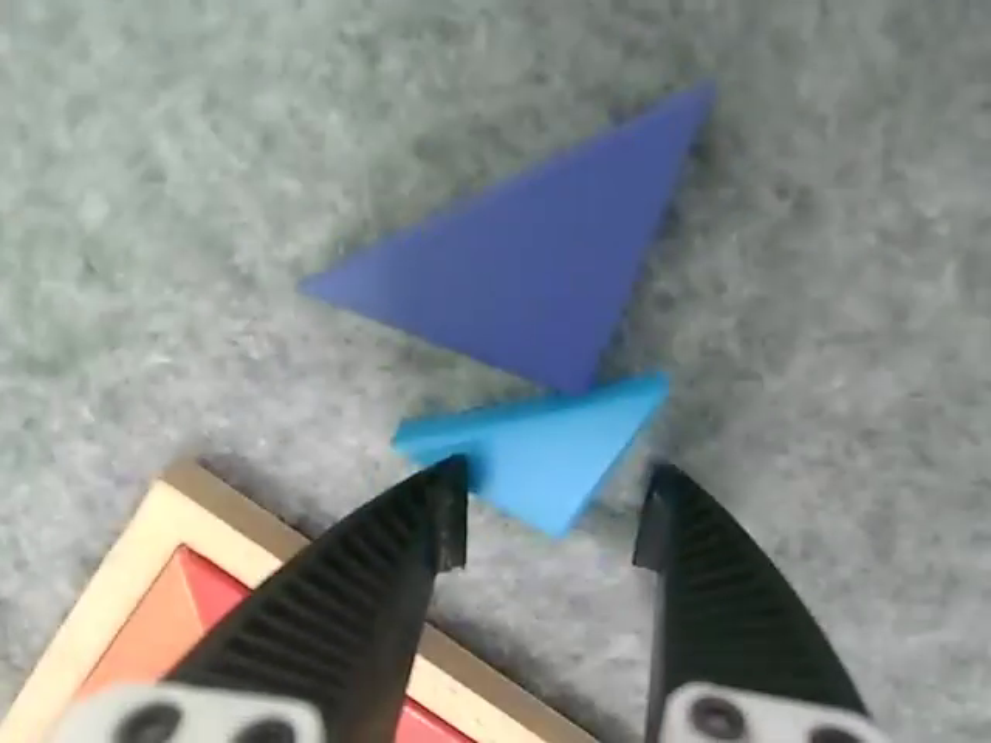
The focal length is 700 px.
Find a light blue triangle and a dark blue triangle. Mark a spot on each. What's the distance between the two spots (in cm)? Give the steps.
Light blue triangle: pixel (542, 441), depth ≈ 12.0 cm
Dark blue triangle: pixel (534, 256), depth ≈ 10.9 cm
Offset across the image ≈ 3.0 cm
Depth offset = 12.0 − 10.9 = 1.1 cm
Straight-line distance = √(offset across the image² + depth offset²) = √(3.0² + 1.1²) = 3.2 cm
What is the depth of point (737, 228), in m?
0.107
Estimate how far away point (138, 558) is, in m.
0.132
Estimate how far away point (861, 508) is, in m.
0.122
